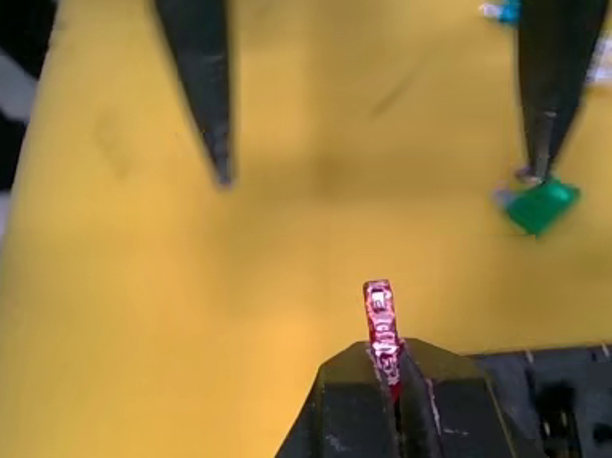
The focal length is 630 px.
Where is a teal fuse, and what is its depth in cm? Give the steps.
Pixel: (539, 206)
Endpoints: (512, 221), (554, 179)
Span in pixels = √((554 - 512)² + (221 - 179)²) = 59 px
Real span ≈ 1.8 cm
Distance = focal length · real span / span in pixels = 630 · 1.8 / 59 = 19.2 cm
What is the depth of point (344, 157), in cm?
19.1
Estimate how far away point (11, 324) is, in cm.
17.8
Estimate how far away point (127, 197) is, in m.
0.192
